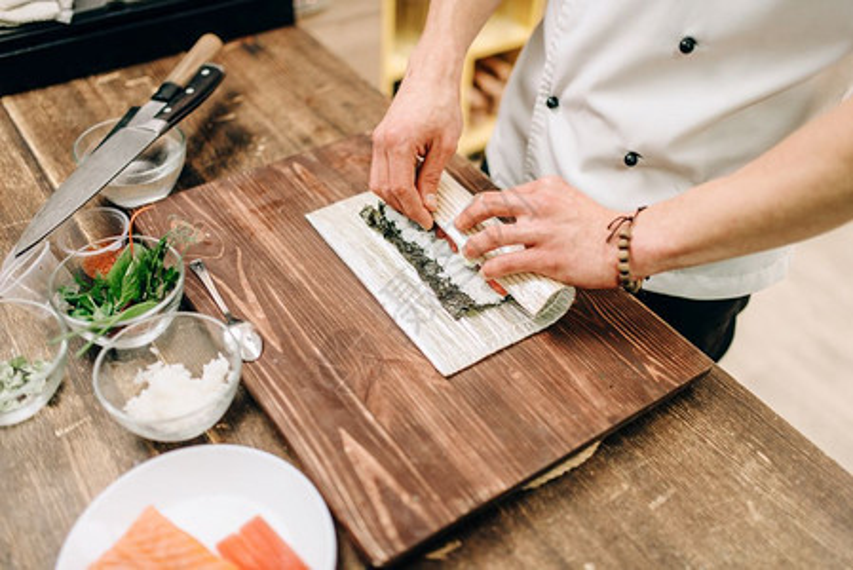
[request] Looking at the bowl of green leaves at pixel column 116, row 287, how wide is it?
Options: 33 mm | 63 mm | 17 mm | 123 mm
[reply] 123 mm
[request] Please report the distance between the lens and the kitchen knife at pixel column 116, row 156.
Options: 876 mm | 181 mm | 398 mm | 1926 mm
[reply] 876 mm
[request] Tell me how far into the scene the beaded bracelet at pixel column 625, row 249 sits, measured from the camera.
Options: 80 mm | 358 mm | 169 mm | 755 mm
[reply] 755 mm
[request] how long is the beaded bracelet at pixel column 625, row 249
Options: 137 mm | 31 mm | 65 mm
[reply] 65 mm
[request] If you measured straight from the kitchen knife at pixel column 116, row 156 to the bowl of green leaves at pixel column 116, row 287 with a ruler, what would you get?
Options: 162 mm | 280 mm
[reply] 162 mm
